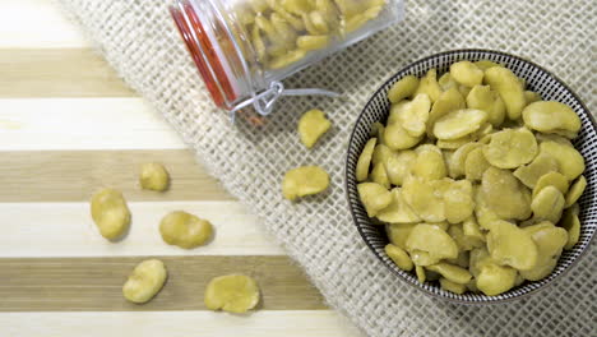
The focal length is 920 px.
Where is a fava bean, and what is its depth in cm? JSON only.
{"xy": [512, 148], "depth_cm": 34.5}
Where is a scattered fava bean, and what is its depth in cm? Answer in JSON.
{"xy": [551, 118], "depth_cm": 34.8}
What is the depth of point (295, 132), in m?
0.420
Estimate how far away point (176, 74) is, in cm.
42.9
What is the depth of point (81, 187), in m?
0.436
